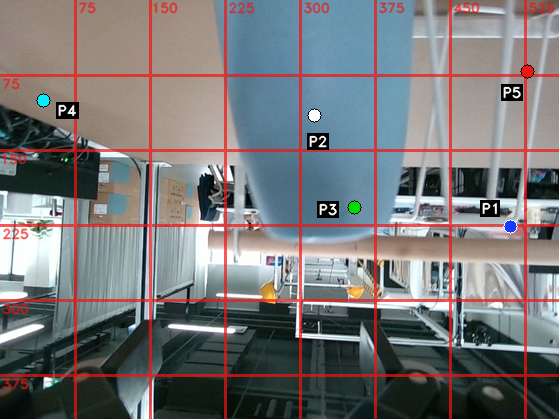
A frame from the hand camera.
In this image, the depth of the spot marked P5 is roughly 13.1 inches.
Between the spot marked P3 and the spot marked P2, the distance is 1.7 inches.
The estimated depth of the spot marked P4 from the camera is 18.2 inches.
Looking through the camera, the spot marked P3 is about 5.7 inches away.
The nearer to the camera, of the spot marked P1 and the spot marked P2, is the spot marked P2.
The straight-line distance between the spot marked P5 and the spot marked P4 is 23.1 inches.
